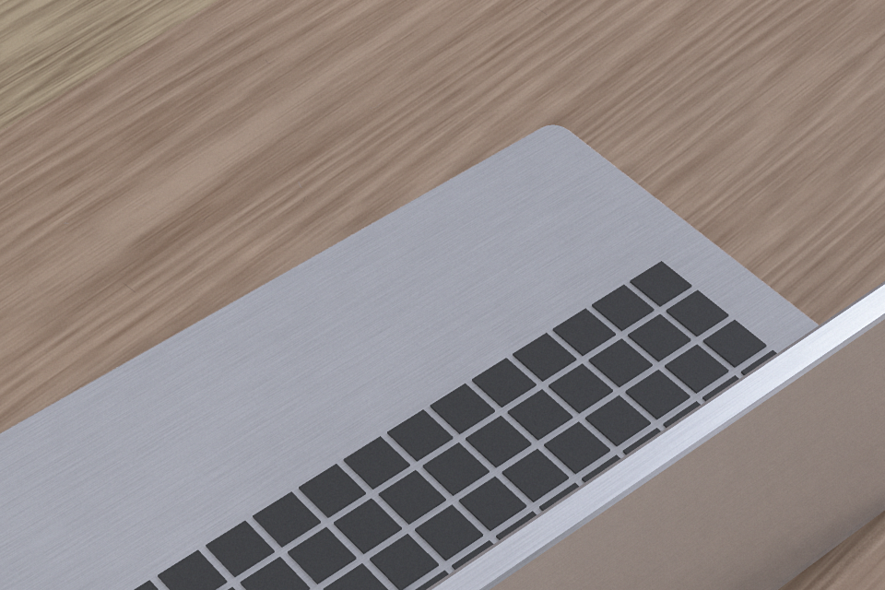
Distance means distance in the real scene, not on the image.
1. Let me check the distance from point (113, 442) to point (536, 153).
209 millimeters
2. Please report the distance between the lens and point (385, 183).
835 millimeters
3. Please determine whether point (772, 586) is closer to the camera than point (536, 153).
Yes
4. please estimate depth for point (15, 438)
729 millimeters
5. What's the depth of point (123, 584) in this frame?
687 millimeters
